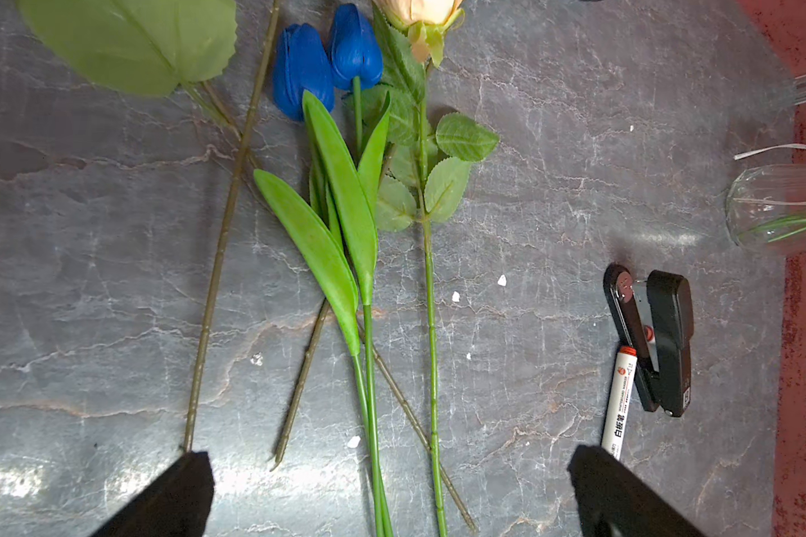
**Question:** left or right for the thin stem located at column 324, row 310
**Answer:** My answer: left.

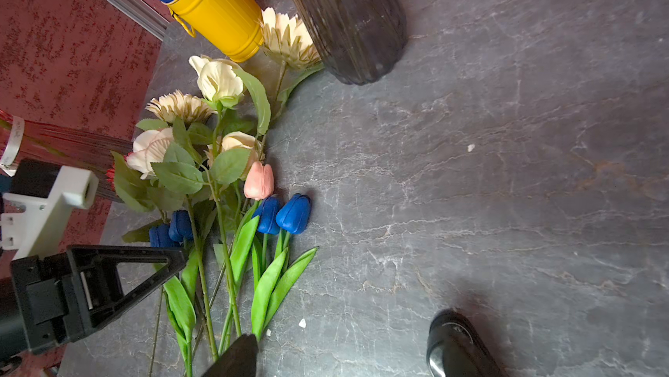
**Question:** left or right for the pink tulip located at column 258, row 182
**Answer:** My answer: left.

